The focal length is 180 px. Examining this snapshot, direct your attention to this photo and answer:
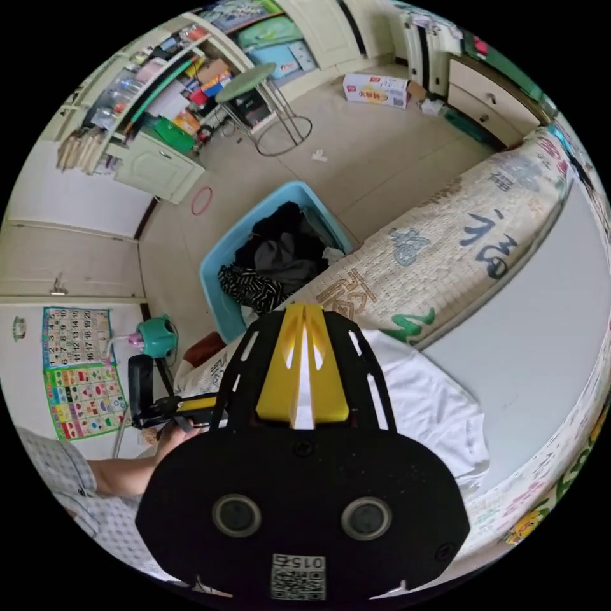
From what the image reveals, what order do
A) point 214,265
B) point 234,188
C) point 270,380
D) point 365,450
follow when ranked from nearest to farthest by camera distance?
point 365,450 → point 270,380 → point 214,265 → point 234,188

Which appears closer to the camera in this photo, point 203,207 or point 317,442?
point 317,442

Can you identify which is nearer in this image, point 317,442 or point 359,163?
point 317,442

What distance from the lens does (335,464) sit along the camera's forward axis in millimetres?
41

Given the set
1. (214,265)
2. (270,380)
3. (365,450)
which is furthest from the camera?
(214,265)

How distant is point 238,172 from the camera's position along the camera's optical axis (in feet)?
3.767

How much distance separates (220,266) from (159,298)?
4.564ft

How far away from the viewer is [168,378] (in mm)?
1502

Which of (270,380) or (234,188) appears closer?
(270,380)

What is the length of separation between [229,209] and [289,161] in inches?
22.25

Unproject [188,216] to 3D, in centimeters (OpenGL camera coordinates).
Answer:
(-112.9, 90.6, -136.3)

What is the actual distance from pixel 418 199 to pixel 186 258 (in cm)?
178.6

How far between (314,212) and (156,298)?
1.943 m

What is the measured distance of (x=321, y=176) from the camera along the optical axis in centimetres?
92.4

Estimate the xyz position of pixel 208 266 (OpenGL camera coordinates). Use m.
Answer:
(-0.485, 0.221, -0.795)

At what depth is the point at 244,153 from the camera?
3.703ft

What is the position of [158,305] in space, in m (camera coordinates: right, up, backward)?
(-1.633, 0.063, -1.582)

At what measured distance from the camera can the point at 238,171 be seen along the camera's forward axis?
3.759 feet

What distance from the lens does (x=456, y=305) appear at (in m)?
0.248

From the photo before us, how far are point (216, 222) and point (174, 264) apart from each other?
66.2cm

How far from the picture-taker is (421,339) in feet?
0.894

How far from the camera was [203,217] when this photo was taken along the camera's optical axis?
4.206ft

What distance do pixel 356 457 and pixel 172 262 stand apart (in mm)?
2037
